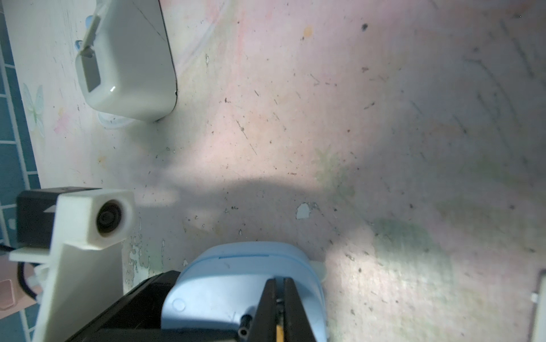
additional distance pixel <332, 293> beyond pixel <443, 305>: 0.027 m
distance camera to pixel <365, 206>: 0.115 m
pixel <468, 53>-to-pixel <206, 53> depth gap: 0.067 m
